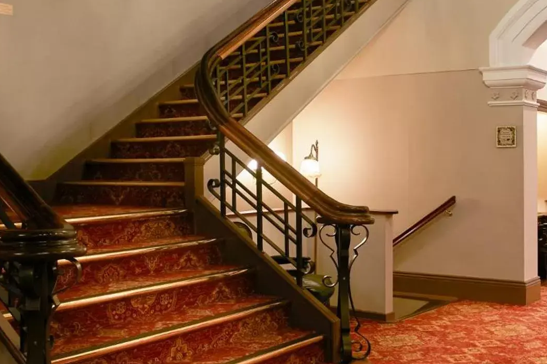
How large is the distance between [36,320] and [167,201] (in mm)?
2494

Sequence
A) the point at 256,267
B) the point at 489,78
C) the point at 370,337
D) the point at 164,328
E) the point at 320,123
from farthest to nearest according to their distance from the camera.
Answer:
the point at 320,123 > the point at 489,78 > the point at 370,337 > the point at 256,267 > the point at 164,328

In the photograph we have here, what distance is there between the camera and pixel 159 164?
5.95 meters

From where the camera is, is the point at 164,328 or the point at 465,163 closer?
the point at 164,328

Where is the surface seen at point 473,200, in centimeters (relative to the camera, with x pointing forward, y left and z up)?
(762, -200, -18)

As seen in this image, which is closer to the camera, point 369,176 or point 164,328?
point 164,328

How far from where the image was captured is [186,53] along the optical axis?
7559mm

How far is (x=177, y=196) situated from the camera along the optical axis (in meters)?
5.57

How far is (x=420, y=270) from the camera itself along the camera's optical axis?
26.2ft

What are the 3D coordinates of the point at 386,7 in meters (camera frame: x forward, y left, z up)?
(7.77, -1.16, 1.79)

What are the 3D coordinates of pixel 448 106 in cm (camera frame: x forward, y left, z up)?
(776, -179, 77)

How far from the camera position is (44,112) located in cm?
628

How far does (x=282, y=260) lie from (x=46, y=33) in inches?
104

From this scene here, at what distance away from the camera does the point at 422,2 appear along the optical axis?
7890 mm

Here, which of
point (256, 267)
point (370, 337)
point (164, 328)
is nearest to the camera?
point (164, 328)

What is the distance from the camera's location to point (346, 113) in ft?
28.1

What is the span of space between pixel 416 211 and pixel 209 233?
330 centimetres

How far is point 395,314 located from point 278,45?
2.86m

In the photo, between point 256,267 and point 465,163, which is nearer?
point 256,267

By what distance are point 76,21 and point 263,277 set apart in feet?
9.35

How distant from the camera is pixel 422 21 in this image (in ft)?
26.0

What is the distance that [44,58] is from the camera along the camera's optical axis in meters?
6.23

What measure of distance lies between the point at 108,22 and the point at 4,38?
1.03 meters
